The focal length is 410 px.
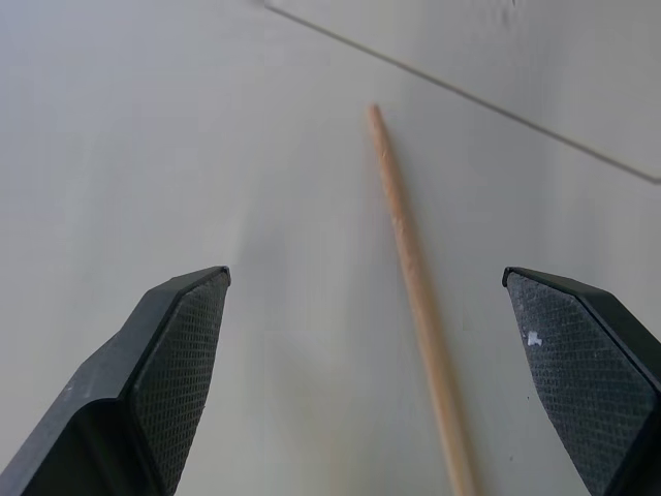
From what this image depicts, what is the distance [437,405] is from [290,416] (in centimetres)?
4.3

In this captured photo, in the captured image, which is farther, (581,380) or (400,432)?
(400,432)

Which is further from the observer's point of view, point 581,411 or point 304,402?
point 304,402

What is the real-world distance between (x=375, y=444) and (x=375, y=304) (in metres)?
0.041

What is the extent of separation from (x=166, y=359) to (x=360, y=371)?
6.8 centimetres

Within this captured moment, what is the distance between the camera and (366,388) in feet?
0.395

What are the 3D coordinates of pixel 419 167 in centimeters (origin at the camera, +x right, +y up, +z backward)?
(3.0, 2.7, -13.7)

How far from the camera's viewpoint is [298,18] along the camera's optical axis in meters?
0.151

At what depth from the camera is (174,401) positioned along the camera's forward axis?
0.068 m

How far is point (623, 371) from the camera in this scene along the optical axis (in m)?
0.062

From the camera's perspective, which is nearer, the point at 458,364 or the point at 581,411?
the point at 581,411

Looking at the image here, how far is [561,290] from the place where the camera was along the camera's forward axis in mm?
79

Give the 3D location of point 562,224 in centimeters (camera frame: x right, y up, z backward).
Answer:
(8.0, 0.9, -14.0)

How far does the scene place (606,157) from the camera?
14.7cm

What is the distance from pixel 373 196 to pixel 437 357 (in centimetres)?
5.4

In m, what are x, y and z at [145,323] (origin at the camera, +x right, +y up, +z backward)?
(-0.031, -0.012, -0.067)

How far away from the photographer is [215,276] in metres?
0.093

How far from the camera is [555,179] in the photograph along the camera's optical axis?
5.63 inches

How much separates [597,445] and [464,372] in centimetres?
5.6

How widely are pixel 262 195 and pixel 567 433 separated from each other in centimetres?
10.0

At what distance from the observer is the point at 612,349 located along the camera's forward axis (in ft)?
0.211
